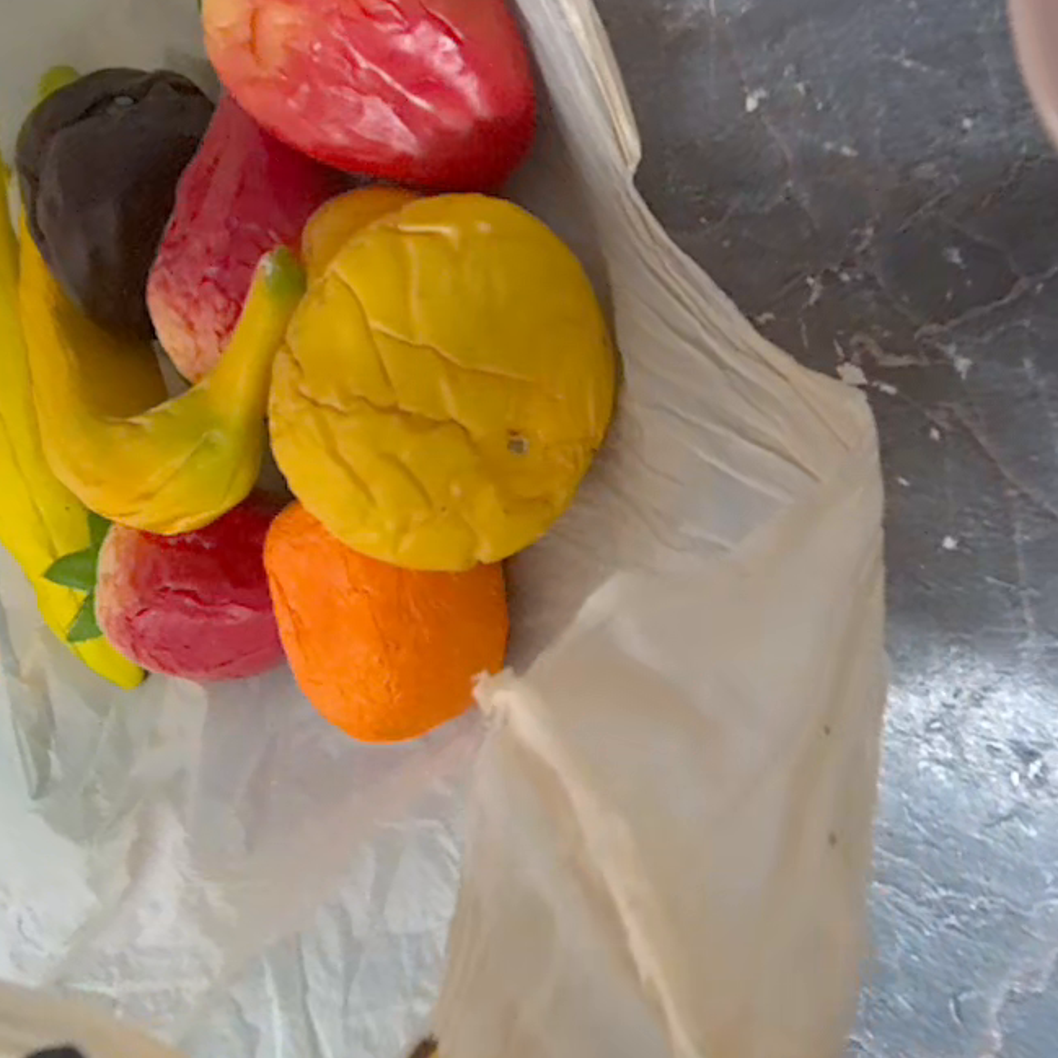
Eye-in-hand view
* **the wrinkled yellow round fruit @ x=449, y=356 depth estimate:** 19.5 cm
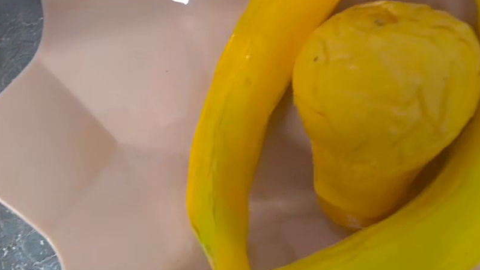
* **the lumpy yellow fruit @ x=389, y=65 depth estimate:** 12.7 cm
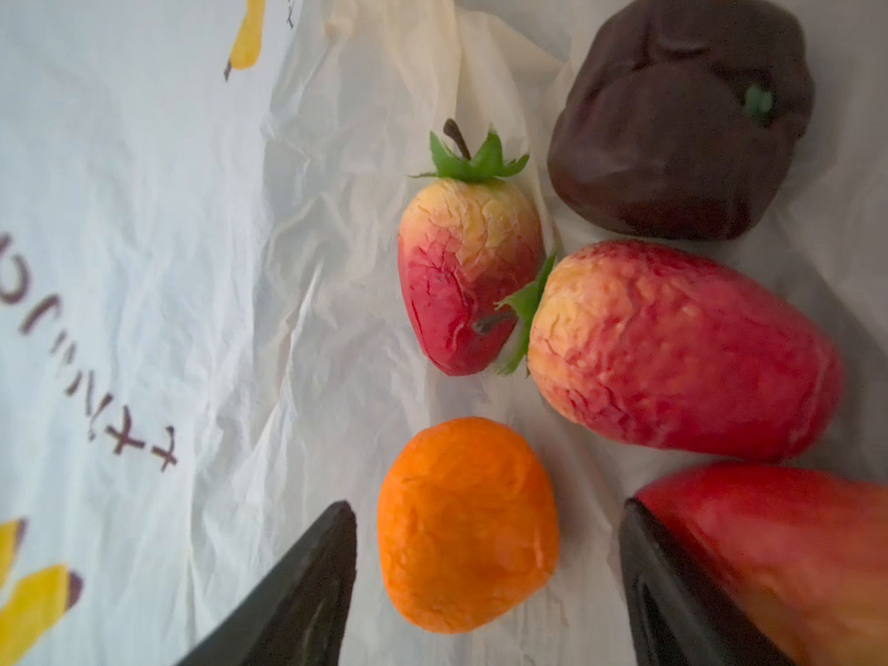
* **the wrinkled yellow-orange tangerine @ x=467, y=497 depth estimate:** 11.0 cm
